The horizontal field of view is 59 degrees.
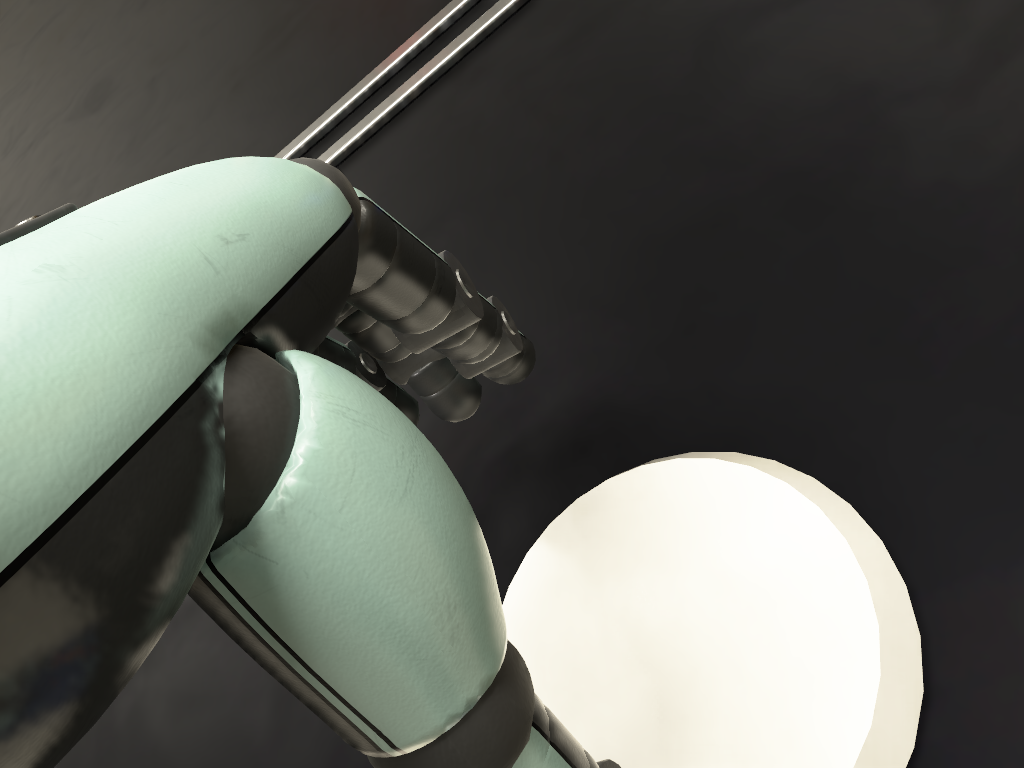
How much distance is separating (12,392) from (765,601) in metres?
0.161

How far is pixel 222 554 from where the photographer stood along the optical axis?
8.7 cm

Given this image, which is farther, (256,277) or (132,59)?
(132,59)

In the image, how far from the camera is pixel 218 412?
0.271 ft

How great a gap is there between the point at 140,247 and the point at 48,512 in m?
0.033

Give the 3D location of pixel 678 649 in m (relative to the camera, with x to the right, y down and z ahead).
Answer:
(0.036, 0.058, 0.195)

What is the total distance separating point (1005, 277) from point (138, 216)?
0.649 feet

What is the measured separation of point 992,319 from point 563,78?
19.7 centimetres

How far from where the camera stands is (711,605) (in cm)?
19.7

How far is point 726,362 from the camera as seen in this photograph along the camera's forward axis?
0.244 metres

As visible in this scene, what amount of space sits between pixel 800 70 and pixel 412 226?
154 mm

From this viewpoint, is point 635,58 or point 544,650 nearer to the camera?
point 544,650

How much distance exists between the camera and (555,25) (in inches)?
14.62

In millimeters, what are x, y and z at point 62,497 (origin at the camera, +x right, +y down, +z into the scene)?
(-32, 8, 64)

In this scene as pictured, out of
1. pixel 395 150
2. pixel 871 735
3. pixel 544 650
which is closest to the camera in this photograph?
pixel 871 735

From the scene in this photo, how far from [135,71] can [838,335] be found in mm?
568

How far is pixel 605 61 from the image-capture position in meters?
0.341

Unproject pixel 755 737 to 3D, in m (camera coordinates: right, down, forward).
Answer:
(0.049, 0.071, 0.179)

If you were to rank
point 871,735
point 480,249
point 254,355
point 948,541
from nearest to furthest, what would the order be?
1. point 254,355
2. point 871,735
3. point 948,541
4. point 480,249

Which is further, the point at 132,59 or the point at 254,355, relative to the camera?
the point at 132,59

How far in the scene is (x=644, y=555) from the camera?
0.212 metres

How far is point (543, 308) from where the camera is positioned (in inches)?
11.54

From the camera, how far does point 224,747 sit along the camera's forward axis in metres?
0.274
